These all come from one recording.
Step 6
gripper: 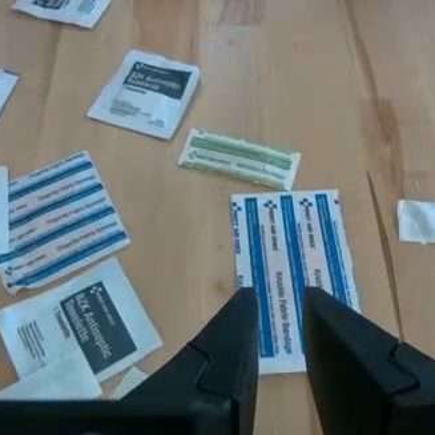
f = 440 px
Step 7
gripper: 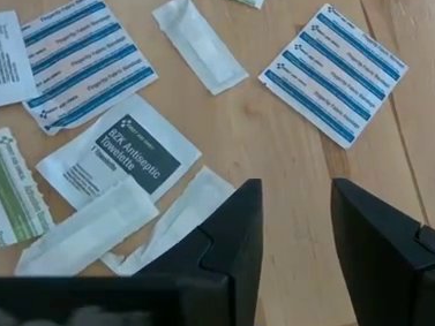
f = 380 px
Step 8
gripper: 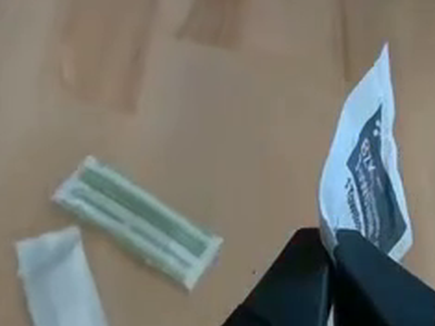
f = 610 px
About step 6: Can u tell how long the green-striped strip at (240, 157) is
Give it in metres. roughly 0.060 metres
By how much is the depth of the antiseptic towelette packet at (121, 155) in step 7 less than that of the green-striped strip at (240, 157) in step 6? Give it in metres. 0.053 metres
